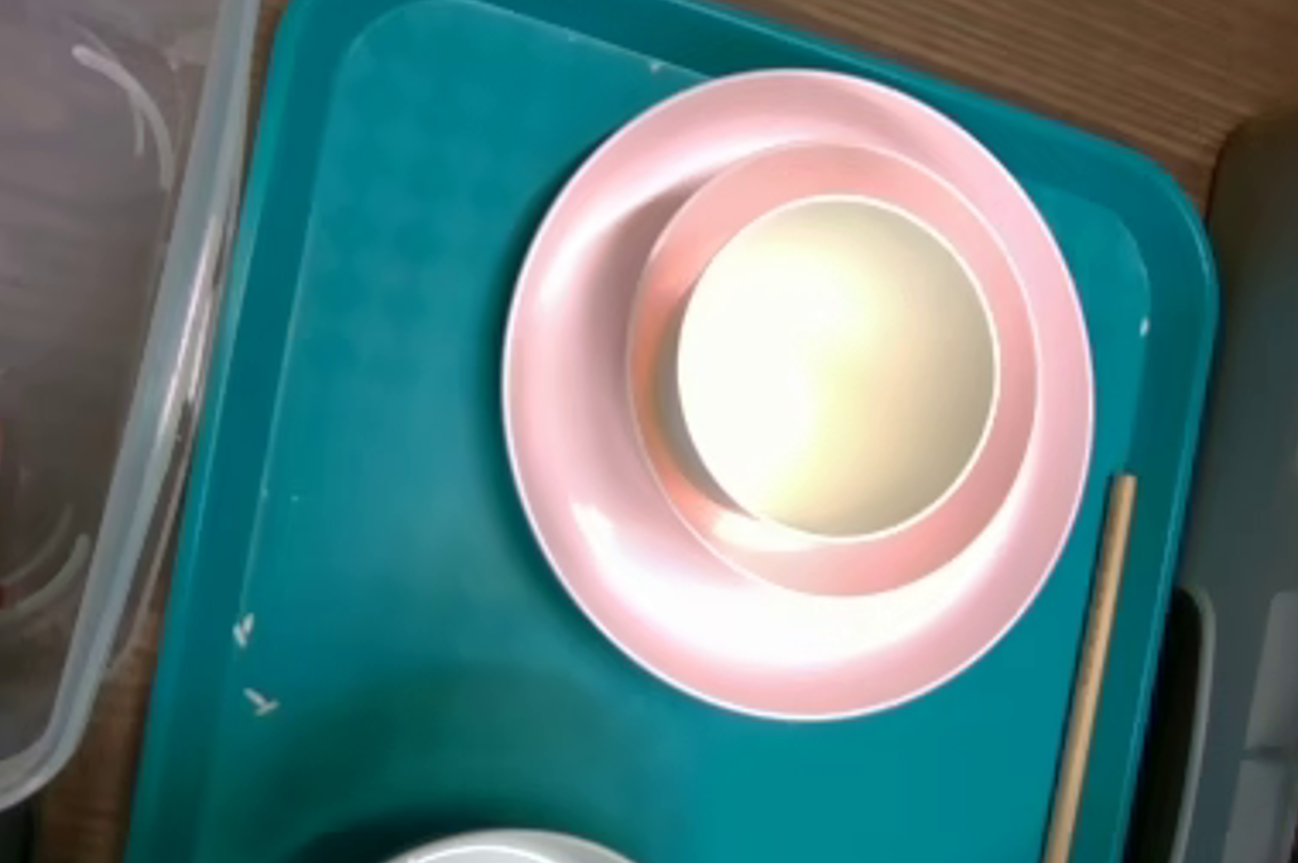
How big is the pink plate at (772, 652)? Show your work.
True span ≈ 18.7 cm
Edges: (797, 73), (797, 717)
Span in the image = 717 - 73 = 644 px
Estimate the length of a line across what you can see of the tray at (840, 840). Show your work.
True span ≈ 30.3 cm
Edges: (184, 546), (1142, 714)
Span in the image = √((1142 - 184)² + (714 - 546)²) = 973 px
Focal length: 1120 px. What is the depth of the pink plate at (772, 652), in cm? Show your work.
Distance = focal length × true span / span in the image = 1120 × 18.7 / 644 = 32.5 cm
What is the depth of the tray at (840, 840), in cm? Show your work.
Distance = focal length × true span / span in the image = 1120 × 30.3 / 973 = 34.9 cm
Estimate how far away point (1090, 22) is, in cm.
37.1
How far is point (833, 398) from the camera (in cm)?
26.0
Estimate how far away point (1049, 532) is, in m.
0.351
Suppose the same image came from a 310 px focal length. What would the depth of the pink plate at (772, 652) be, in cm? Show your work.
Distance = focal length × true span / span in the image = 310 × 18.7 / 644 = 9.0 cm
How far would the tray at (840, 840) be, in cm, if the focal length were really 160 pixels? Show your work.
Distance = focal length × true span / span in the image = 160 × 30.3 / 973 = 5.0 cm
